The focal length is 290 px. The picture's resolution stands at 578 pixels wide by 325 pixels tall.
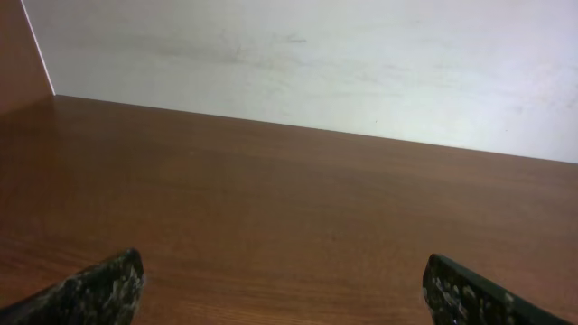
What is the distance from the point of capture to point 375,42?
537 millimetres

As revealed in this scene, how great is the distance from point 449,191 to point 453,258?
15.6 centimetres

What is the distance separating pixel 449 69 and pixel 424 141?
0.152 meters

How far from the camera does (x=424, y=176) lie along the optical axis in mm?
503

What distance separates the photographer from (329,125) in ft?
2.060

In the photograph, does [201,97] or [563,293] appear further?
[201,97]

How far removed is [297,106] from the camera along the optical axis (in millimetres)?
612

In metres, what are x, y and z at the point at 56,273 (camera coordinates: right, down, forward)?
(-0.220, 0.105, 0.274)

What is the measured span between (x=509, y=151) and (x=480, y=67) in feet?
0.675

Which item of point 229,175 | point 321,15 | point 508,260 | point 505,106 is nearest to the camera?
point 508,260

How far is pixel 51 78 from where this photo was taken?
630 millimetres

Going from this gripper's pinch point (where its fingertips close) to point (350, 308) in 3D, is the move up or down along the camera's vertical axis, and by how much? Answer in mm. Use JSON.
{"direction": "down", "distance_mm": 103}

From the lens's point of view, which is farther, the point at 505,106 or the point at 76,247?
the point at 505,106

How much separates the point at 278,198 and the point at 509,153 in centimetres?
53.6

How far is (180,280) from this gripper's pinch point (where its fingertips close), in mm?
229

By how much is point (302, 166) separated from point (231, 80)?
0.248 m

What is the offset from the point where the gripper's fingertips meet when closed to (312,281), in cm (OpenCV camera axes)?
(2.4, 8.6, 20.1)

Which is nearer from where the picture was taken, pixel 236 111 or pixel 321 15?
pixel 321 15

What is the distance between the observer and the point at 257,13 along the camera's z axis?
52.9 cm

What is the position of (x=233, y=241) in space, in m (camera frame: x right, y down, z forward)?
(-0.064, 0.089, 0.332)

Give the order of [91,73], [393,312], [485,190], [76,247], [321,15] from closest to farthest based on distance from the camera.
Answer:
[393,312], [76,247], [485,190], [321,15], [91,73]

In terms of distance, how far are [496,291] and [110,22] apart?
69.8 centimetres

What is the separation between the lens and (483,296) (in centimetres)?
7.1

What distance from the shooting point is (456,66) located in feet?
1.786

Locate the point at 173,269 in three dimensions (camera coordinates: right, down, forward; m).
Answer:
(-0.116, 0.106, 0.291)

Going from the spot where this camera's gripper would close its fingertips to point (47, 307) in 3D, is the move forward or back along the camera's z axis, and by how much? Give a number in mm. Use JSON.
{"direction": "back", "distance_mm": 37}
